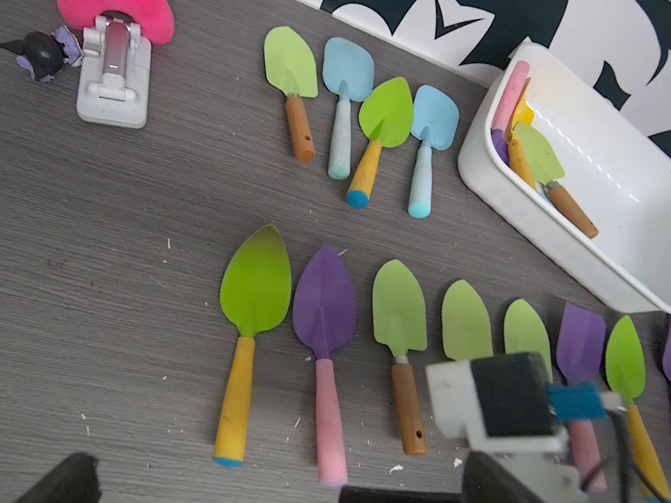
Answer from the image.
Prompt: The spot at pixel (129, 119) — depth (mm)? Answer in a sentence.
Response: The camera sees the spot at pixel (129, 119) at a depth of 357 mm.

Prompt: Please compute the straight-line distance between the spot at pixel (614, 99) and the spot at pixel (373, 384). Give it in mm. Answer in a sentence.
Response: Taking depth into account, the spot at pixel (614, 99) and the spot at pixel (373, 384) are 644 mm apart.

Prompt: is the spot at pixel (614, 99) more distant from the lens than the spot at pixel (373, 384)
Write 1 for yes and 0 for no.
Response: 1

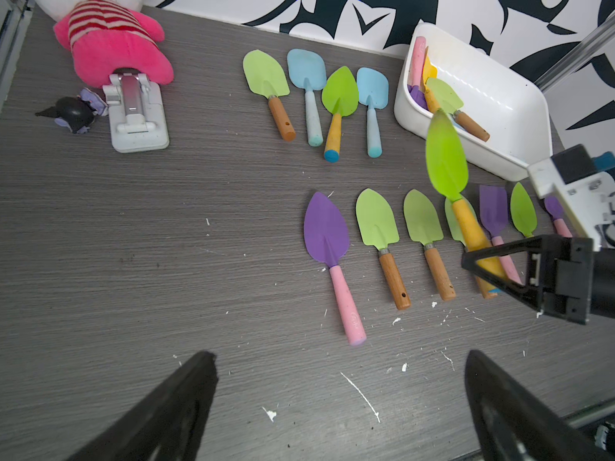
Prompt: The spot at pixel (379, 63) — depth (mm)? Answer in a sentence.
Response: The camera sees the spot at pixel (379, 63) at a depth of 553 mm.

Prompt: Please compute the straight-line distance between the spot at pixel (71, 109) and the spot at pixel (352, 239). Give it in mm. Answer in a sentence.
Response: Taking depth into account, the spot at pixel (71, 109) and the spot at pixel (352, 239) are 406 mm apart.

Prompt: is the spot at pixel (224, 97) more distant from the lens than the spot at pixel (98, 234)
Write 1 for yes and 0 for no.
Response: 1

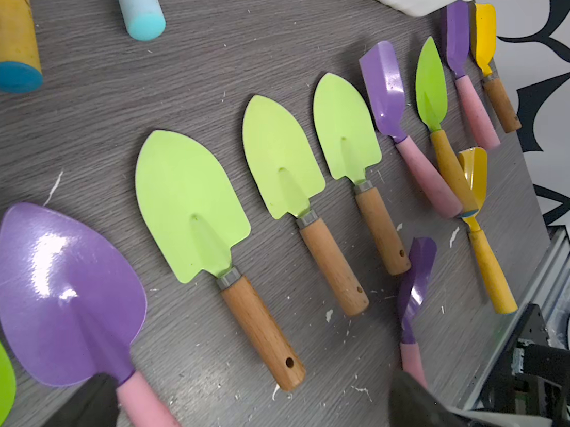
Prompt: The spot at pixel (297, 48) — depth (mm)? Answer in a sentence.
Response: The camera sees the spot at pixel (297, 48) at a depth of 326 mm.

Prompt: Please compute the straight-line distance between the spot at pixel (220, 51) and the spot at pixel (127, 197). Give it in mm. Answer in a sentence.
Response: Taking depth into account, the spot at pixel (220, 51) and the spot at pixel (127, 197) are 136 mm apart.

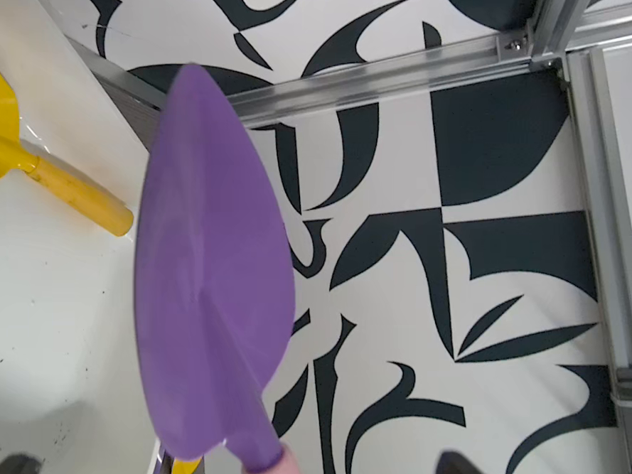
Prompt: The spot at pixel (322, 184) — depth (mm)? Answer in a sentence.
Response: The camera sees the spot at pixel (322, 184) at a depth of 630 mm.

Prompt: Please compute the straight-line distance between the spot at pixel (315, 157) and the spot at pixel (354, 73). Give it in mm. Answer in a sentence.
Response: Taking depth into account, the spot at pixel (315, 157) and the spot at pixel (354, 73) are 108 mm apart.

